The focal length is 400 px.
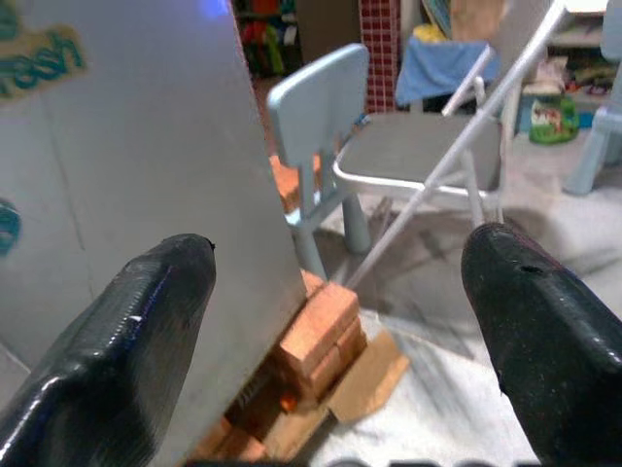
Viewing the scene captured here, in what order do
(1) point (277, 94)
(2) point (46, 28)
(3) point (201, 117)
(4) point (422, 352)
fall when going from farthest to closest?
(4) point (422, 352), (1) point (277, 94), (3) point (201, 117), (2) point (46, 28)

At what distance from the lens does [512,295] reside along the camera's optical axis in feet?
0.250

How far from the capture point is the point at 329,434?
2.707 feet

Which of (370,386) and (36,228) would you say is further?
(370,386)

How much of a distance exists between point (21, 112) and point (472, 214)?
712 millimetres

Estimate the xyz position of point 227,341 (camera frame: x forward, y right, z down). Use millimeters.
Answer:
(657, -144, 179)

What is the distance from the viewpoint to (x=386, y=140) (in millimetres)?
953

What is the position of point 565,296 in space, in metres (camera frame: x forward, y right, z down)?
(0.068, 0.043, 0.011)

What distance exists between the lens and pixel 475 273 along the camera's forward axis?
0.094 meters

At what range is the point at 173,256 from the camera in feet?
0.264

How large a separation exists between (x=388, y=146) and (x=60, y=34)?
698 mm

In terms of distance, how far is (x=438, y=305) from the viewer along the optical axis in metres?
1.020

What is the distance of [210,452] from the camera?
30.12 inches

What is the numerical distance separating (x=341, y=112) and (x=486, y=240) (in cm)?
87.1

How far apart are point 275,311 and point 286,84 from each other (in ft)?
1.417

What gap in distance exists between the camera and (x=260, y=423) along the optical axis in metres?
0.850

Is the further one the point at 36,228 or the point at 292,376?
the point at 292,376

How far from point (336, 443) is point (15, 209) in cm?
71.3

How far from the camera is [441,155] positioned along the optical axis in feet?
2.853

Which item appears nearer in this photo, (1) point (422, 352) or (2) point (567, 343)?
(2) point (567, 343)

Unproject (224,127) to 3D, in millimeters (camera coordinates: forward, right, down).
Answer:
(563, -127, -150)

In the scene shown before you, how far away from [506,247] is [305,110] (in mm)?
763

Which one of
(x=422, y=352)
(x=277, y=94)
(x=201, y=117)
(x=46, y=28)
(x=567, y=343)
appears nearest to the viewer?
(x=567, y=343)
